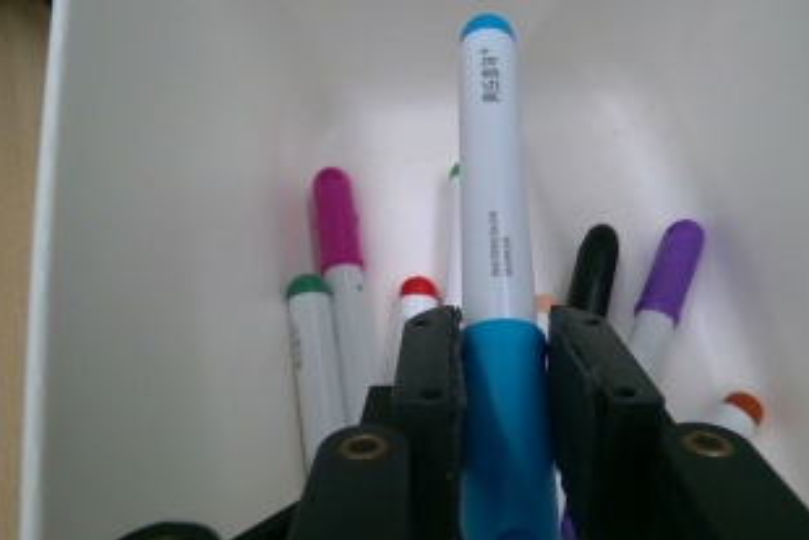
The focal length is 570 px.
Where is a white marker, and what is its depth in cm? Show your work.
Position in the image: (309, 384)
Endpoints: (296, 371), (338, 366)
Size in the image = sqrt((338 - 296)^2 + (371 - 366)^2) = 42 px
True size: about 1.4 cm
Distance from the camera = focal length * true size / size in the image = 570 * 1.4 / 42 = 19.0 cm
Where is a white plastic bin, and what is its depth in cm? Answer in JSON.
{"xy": [797, 123], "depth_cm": 18.0}
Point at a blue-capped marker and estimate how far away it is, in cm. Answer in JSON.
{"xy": [507, 499], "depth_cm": 8.6}
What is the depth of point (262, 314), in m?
0.174
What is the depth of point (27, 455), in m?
0.067
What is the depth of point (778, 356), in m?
0.204
